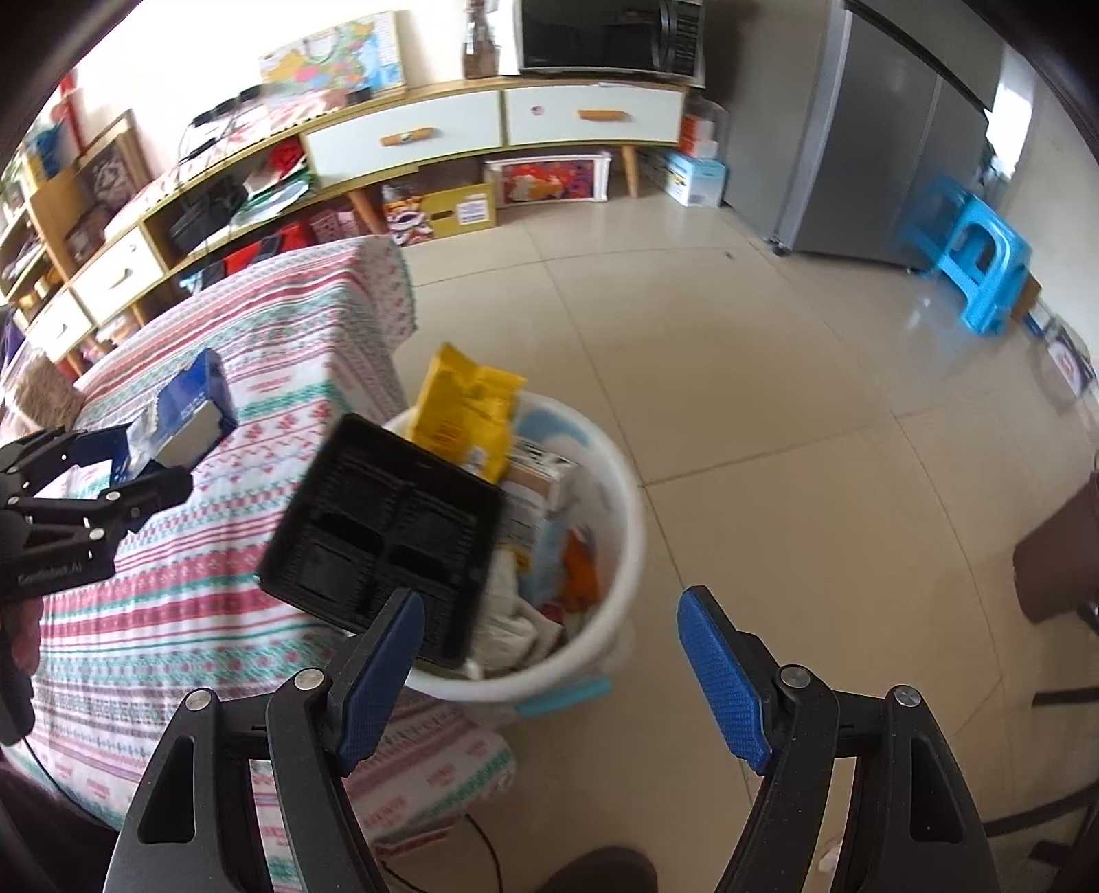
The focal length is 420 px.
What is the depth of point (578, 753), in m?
0.415
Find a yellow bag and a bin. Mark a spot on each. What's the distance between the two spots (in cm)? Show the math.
Yellow bag: at (467, 406), depth ≈ 25.2 cm
Bin: at (618, 495), depth ≈ 23.6 cm
Difference in the image plane ≈ 10.4 cm
Depth difference = 25.2 - 23.6 = 1.6 cm
Total distance = √(difference in the image plane² + depth difference²) = √(10.4² + 1.6²) = 10.5 cm
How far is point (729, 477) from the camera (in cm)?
58.6
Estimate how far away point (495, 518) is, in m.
0.249
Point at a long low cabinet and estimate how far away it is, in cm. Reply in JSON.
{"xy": [480, 130], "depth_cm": 74.7}
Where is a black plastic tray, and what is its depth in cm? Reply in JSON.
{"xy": [385, 521], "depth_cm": 21.7}
